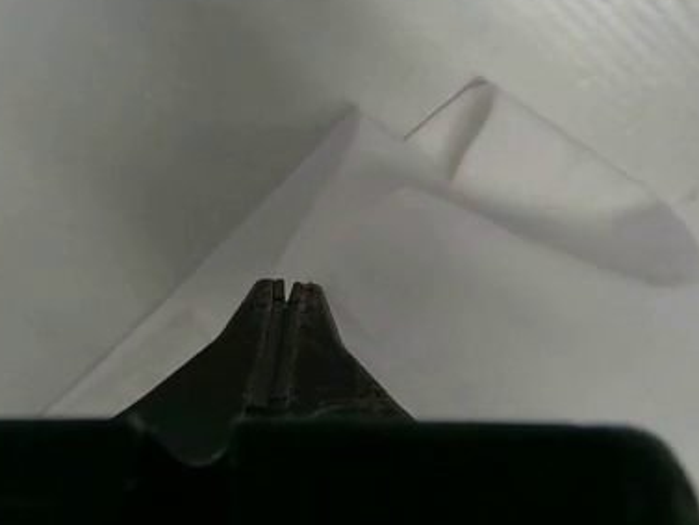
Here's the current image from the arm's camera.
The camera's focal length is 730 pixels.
Q1. What's the distance to pixel (566, 151) from the camera position?
A1. 0.210 m.

Q2. How far off is pixel (258, 243) from whoever took this picture?
A2. 0.227 m.

Q3. Range to pixel (204, 201)?
A3. 0.221 m.

Q4. In this image, is pixel (644, 167) over 0.27 m away from the camera?
A4. No.

Q5. In this picture, how far from the camera is pixel (410, 106)?
A5. 0.206 m.

Q6. How far into the scene is pixel (63, 93), counting from the camera?
A6. 0.206 m.

